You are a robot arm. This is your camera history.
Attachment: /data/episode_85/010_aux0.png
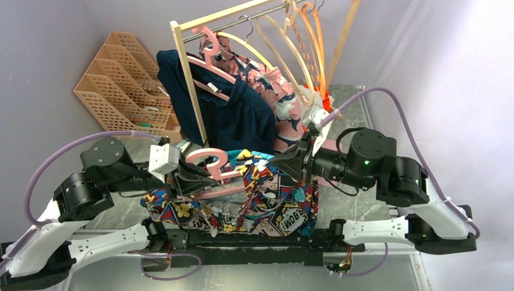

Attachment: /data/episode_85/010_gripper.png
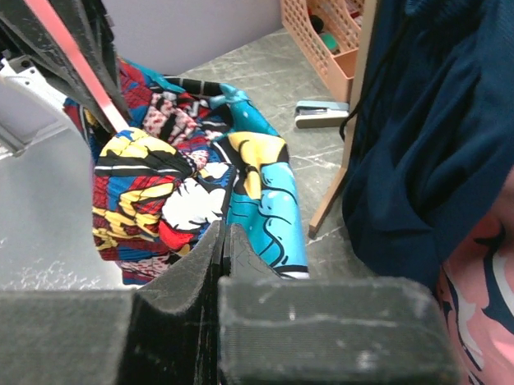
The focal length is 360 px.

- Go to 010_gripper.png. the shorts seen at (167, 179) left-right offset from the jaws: 3 cm left
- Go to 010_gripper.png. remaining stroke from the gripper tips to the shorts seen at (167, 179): 3 cm
